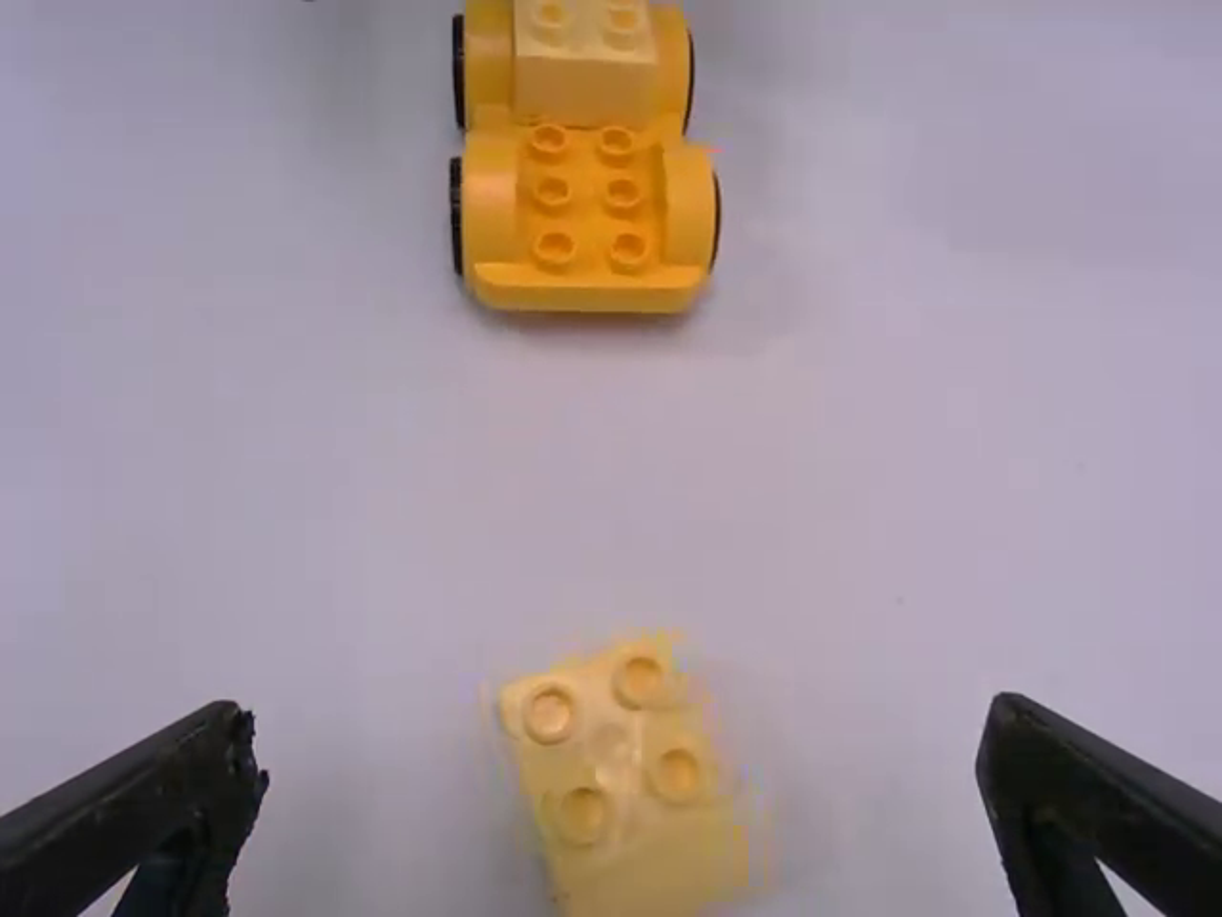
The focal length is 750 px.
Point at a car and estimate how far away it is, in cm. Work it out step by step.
Pixel: (581, 230)
Endpoints: (455, 157), (711, 157)
Span in pixels = 711 − 455 = 256 px
Actual span ≈ 5.6 cm
Depth = focal length × actual span ÷ span in pixels = 750 × 5.6 ÷ 256 = 16.4 cm
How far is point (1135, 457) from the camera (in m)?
0.187
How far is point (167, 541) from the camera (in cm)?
14.9
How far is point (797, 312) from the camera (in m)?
0.192
